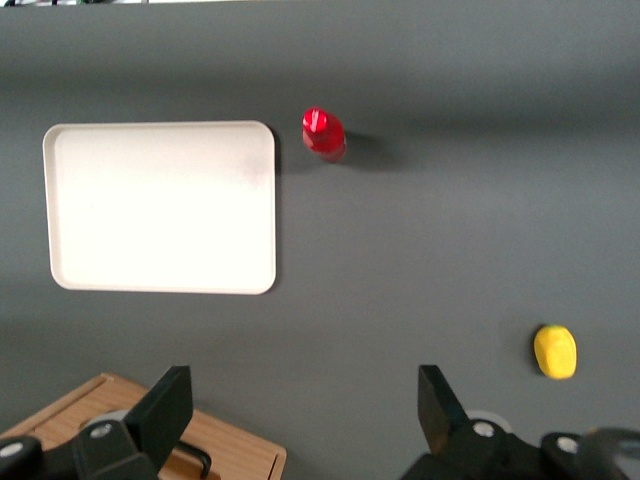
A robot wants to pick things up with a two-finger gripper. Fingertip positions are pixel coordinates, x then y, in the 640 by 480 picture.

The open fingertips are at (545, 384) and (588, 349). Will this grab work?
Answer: No

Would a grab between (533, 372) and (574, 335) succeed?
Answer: Yes

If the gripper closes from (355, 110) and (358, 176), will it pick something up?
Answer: No

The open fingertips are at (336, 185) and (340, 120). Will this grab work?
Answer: No

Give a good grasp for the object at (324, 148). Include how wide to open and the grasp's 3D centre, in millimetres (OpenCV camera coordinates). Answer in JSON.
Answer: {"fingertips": [[315, 162], [319, 93]], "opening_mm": 76, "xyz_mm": [-8, -126, 434]}

